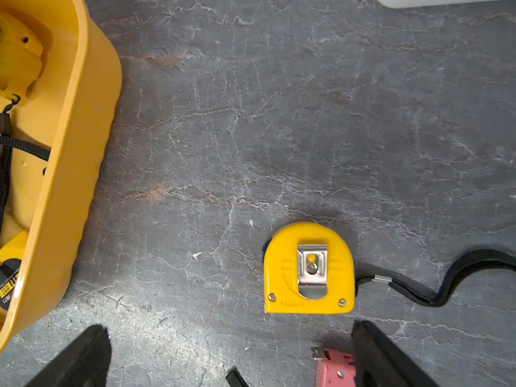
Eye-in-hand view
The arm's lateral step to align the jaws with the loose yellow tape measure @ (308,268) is 5 cm to the right.
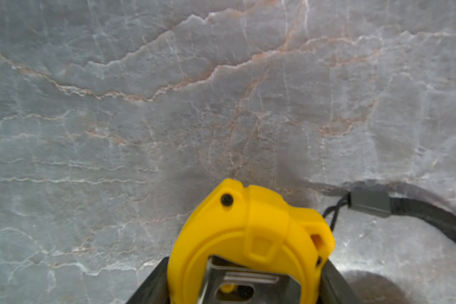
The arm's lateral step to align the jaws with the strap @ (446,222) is 9 cm to the right.
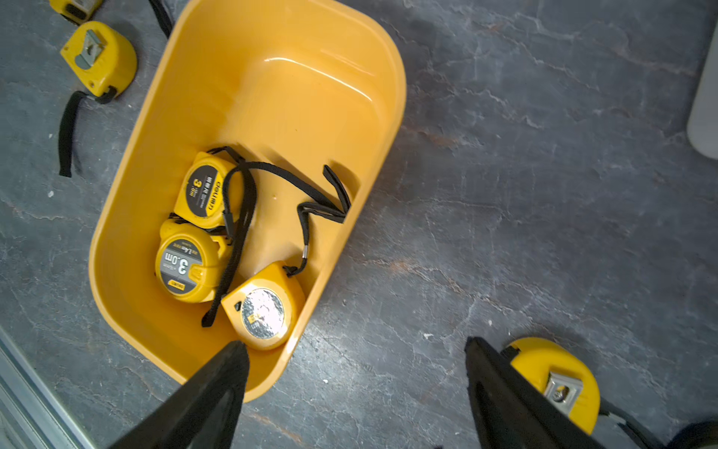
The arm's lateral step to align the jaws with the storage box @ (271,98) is 8 cm to the left.
